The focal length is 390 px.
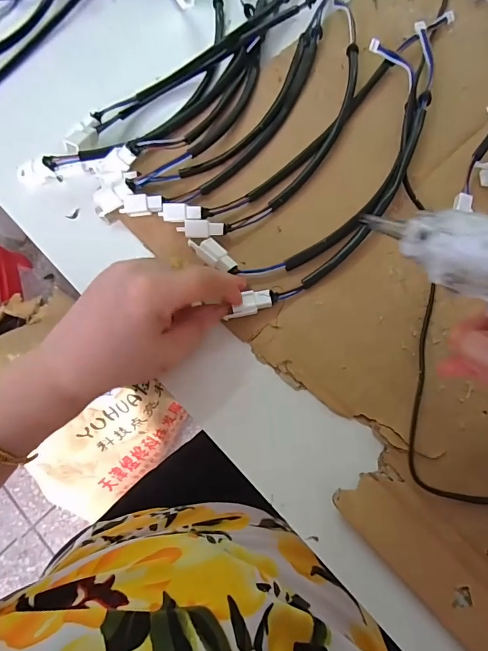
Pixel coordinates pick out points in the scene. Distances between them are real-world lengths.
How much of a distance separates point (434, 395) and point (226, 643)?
0.659ft

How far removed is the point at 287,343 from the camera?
0.966 ft

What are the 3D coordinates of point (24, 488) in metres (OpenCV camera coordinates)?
(-0.568, 0.429, 1.038)

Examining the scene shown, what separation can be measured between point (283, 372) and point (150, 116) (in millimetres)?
275

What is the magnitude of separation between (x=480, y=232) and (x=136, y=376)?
202 mm

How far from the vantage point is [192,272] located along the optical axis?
250 mm

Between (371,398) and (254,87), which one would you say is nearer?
(371,398)

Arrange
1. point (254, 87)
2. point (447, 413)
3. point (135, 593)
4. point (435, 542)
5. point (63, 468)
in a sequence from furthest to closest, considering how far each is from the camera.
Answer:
point (63, 468) → point (254, 87) → point (447, 413) → point (435, 542) → point (135, 593)

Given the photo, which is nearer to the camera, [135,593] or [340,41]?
[135,593]

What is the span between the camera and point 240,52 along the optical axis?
0.40 meters

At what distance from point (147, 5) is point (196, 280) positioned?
0.38 meters

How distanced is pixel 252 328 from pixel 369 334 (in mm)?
89

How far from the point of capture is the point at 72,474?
34.85 inches

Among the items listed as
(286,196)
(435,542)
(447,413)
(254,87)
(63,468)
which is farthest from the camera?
(63,468)

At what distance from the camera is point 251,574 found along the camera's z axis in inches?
8.06

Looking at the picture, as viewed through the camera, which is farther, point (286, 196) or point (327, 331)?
point (286, 196)

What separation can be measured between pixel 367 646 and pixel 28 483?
1.03 m

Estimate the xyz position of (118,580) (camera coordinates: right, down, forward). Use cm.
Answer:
(-6.2, 12.7, 19.1)

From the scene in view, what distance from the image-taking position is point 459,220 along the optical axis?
0.15m

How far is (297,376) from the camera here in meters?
0.28

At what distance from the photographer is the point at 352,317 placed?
0.29 m

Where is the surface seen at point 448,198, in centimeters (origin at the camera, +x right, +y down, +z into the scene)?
(16.6, -10.1, 31.6)

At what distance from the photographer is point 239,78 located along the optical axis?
1.293ft
